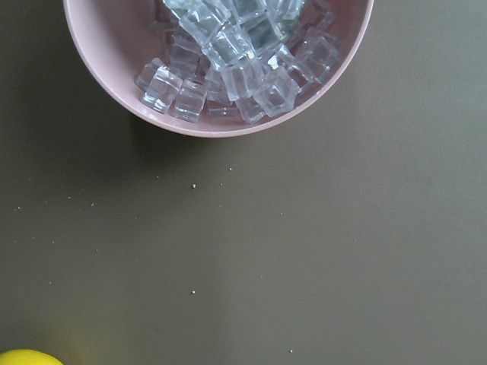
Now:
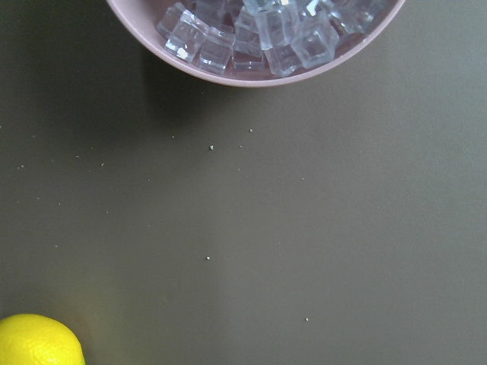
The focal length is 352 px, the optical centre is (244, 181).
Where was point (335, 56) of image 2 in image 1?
[296, 105]
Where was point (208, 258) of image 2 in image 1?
[193, 292]
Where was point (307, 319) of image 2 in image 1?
[291, 351]
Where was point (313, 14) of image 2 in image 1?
[275, 67]
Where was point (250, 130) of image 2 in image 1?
[230, 169]
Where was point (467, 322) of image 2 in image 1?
[450, 351]
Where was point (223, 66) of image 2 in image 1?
[197, 114]
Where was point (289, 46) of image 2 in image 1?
[252, 97]
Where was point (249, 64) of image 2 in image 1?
[224, 109]
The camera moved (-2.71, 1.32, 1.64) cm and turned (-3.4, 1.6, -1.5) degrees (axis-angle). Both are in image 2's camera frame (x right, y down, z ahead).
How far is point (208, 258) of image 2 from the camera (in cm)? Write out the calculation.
Same point in image 1: (193, 292)
Lens distortion: small
Without the rotation = (193, 292) rotated by (3.4, -1.6, 1.5) degrees = (181, 268)
Disparity in x = 181 - 208 = -27 px
Pixels from centre = 181 - 244 = -63 px
Depth = (focal length * move right - pixels from centre * move ahead) / disparity = (352 * (-2.71) - (-63) * 1.64) / (-27) = (-953.92 - (-103.32)) / (-27) = -850.6 / (-27) = 31.5 cm
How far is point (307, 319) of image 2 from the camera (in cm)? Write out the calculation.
Same point in image 1: (291, 351)
Lens distortion: small
Without the rotation = (291, 351) rotated by (3.4, -1.6, 1.5) degrees = (276, 326)
Disparity in x = 276 - 307 = -31 px
Pixels from centre = 276 - 244 = 32 px
Depth = (focal length * move right - pixels from centre * move ahead) / disparity = (352 * (-2.71) - 32 * 1.64) / (-31) = (-953.92 - 52.48) / (-31) = -1006.4 / (-31) = 32.5 cm
